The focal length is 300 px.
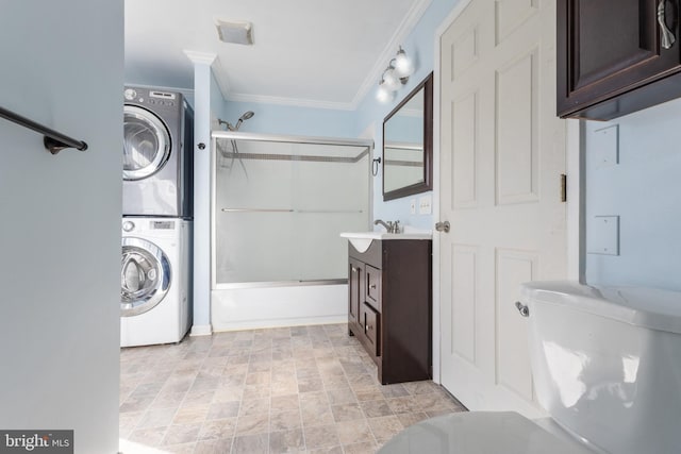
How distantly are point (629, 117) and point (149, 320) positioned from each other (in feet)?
9.71

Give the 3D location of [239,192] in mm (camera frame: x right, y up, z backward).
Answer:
(-1004, 340, -3039)

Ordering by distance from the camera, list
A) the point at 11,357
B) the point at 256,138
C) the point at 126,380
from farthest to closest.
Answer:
the point at 256,138, the point at 126,380, the point at 11,357

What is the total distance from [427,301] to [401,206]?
2.84 ft

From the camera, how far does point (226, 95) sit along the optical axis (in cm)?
338

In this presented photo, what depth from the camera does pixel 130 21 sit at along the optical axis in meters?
2.21

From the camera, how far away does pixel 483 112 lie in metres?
1.45

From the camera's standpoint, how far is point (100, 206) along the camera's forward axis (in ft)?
3.45

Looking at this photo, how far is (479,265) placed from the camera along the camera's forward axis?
4.80 ft

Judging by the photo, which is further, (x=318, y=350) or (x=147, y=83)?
(x=147, y=83)

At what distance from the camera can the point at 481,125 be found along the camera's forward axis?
1.46 meters

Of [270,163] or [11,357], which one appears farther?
[270,163]

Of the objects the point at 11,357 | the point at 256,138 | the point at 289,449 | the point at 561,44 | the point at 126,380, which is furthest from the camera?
the point at 256,138

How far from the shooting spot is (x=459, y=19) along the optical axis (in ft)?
5.30

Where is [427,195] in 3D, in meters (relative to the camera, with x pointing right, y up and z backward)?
(0.57, 0.21, -2.01)

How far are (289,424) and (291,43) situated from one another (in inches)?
104

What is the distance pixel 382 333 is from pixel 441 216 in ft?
2.51

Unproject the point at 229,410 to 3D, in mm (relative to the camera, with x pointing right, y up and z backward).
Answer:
(-565, -936, -1547)

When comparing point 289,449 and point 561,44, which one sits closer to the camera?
point 561,44

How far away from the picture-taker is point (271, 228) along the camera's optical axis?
10.4 feet

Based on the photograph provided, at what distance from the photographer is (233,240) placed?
118 inches

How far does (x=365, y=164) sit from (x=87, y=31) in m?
2.52

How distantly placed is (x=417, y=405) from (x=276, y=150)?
100 inches
